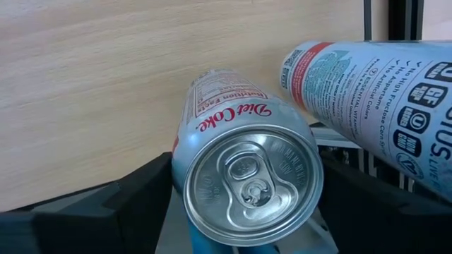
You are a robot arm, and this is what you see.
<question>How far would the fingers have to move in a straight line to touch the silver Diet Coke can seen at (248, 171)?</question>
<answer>0.9 in.</answer>
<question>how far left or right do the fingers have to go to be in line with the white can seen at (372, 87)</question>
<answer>Right by 2.1 in.</answer>
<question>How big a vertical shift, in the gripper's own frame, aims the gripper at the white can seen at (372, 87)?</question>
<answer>Up by 1.5 in.</answer>
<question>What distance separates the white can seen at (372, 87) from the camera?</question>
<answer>3.8 in.</answer>
